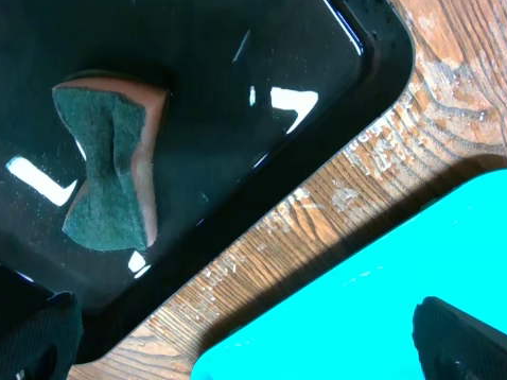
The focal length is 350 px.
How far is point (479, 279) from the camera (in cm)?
27.4
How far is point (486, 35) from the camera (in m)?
0.20
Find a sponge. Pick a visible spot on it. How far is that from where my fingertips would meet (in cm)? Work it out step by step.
Where the fingertips would meet: pixel (245, 312), depth ~ 9.5 cm
Sponge: pixel (109, 107), depth ~ 16.1 cm
Ahead = object depth - fingertip depth = 16.1 - 9.5 = 6.6 cm
Right of the fingertips ~ -6.4 cm
Down from the fingertips ~ -7.2 cm
Total distance = sqrt(ahead**2 + right**2 + down**2) = sqrt(6.6**2 + (-6.4)**2 + (-7.2)**2) = 11.7 cm
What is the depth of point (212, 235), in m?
0.21
